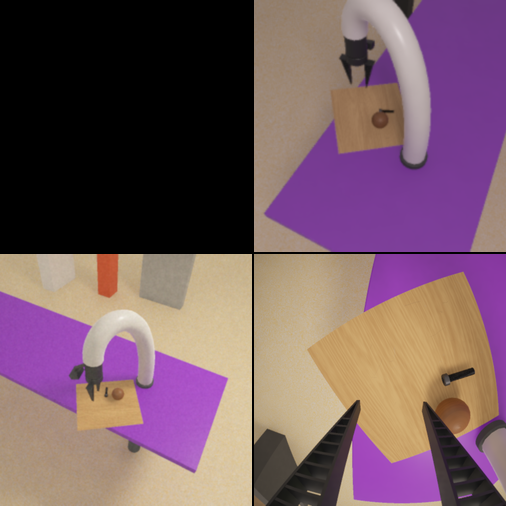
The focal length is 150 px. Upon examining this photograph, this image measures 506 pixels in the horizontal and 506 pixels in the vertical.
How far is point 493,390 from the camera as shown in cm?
22.3

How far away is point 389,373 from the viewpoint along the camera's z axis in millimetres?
221

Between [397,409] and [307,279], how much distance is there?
100.3cm

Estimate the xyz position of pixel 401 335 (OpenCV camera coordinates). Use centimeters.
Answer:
(2.9, -6.0, 19.8)

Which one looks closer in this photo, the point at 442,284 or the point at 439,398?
the point at 442,284

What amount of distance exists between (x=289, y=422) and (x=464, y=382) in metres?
1.460

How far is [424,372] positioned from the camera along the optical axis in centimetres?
21.7

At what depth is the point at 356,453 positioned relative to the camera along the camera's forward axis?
0.295 meters

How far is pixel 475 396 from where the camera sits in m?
0.229

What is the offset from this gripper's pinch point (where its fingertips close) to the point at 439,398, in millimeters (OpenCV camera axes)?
(89, 9, 109)

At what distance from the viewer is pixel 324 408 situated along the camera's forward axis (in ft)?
3.628

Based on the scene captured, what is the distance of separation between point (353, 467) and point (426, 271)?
413 millimetres

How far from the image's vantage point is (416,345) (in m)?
0.202

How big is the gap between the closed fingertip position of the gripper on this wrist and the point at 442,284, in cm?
17.6

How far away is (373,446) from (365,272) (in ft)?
2.926

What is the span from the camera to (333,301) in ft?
2.640

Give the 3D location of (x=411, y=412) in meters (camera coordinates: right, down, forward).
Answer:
(0.053, 0.056, 0.246)

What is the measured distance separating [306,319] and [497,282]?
0.998 m

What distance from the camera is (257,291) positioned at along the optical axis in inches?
29.82

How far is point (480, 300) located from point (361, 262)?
836 mm

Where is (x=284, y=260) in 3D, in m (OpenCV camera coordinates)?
(-0.708, -0.842, 0.675)
